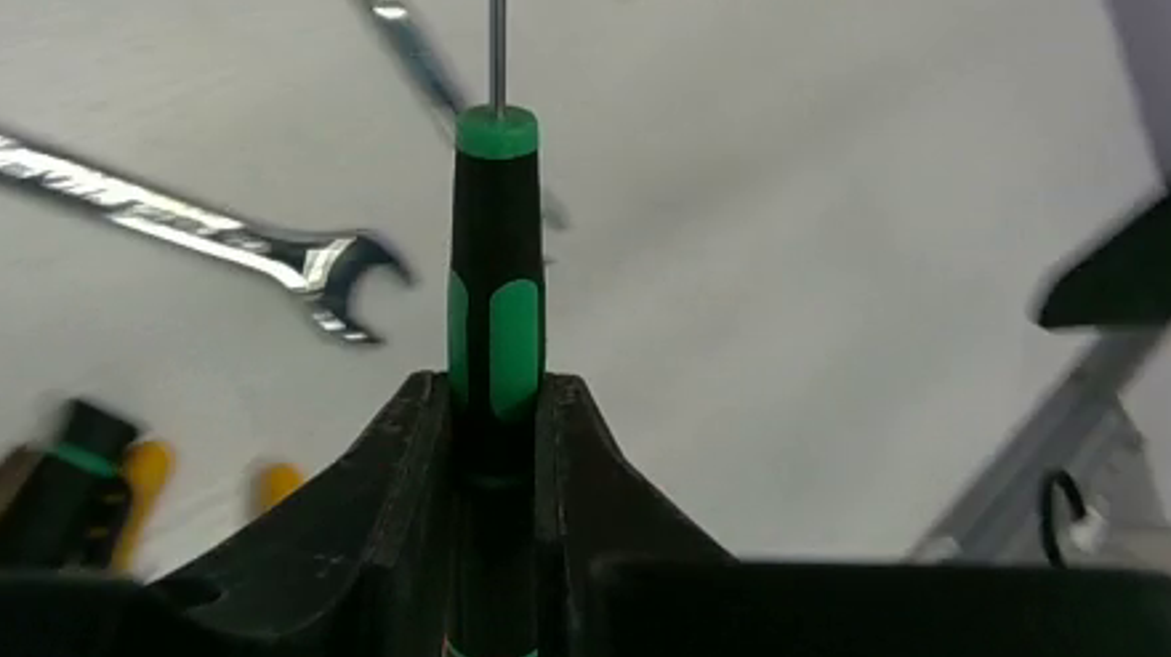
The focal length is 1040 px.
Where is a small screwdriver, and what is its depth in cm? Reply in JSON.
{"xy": [488, 631], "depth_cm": 13.4}
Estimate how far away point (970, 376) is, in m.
0.507
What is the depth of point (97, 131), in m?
0.265
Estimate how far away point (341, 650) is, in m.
0.065
